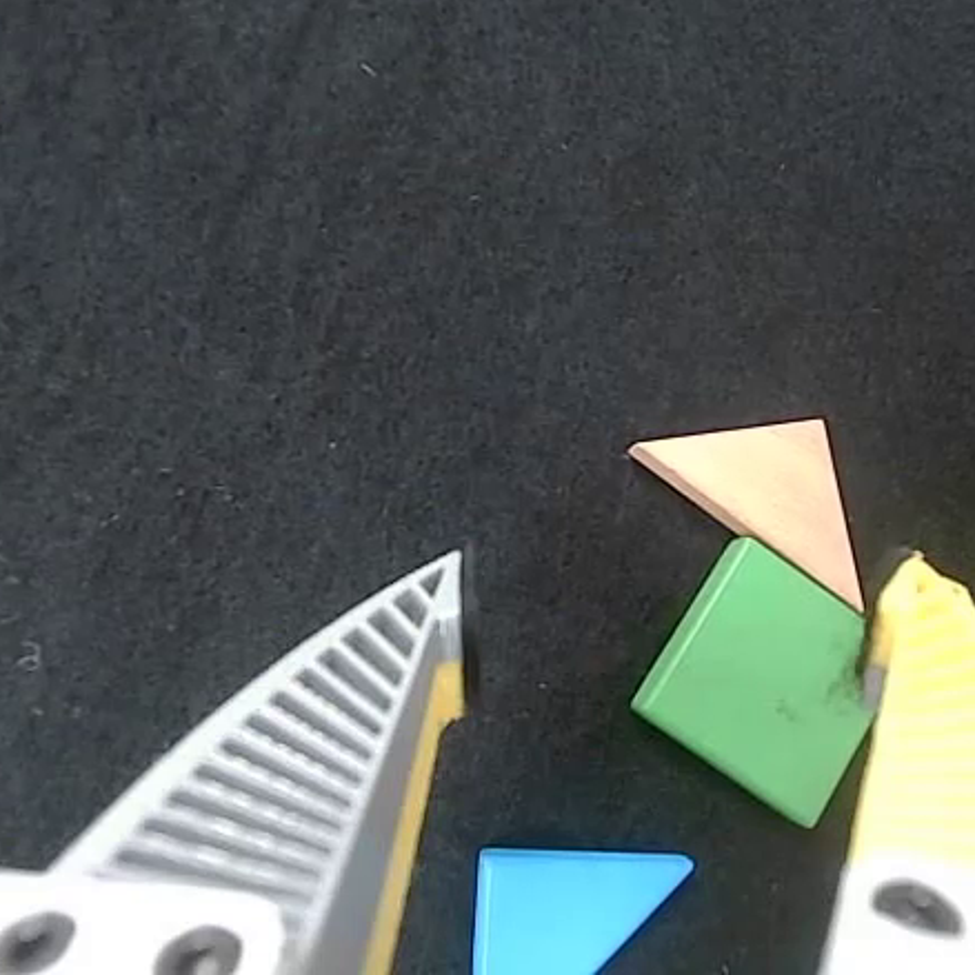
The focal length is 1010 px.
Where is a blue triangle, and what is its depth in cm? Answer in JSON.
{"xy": [565, 902], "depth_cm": 15.9}
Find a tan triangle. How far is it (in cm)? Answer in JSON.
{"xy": [762, 491], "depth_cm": 17.8}
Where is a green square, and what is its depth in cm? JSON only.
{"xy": [758, 682], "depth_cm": 16.7}
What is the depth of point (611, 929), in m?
0.159
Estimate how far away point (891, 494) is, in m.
0.184
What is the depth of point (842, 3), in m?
0.199
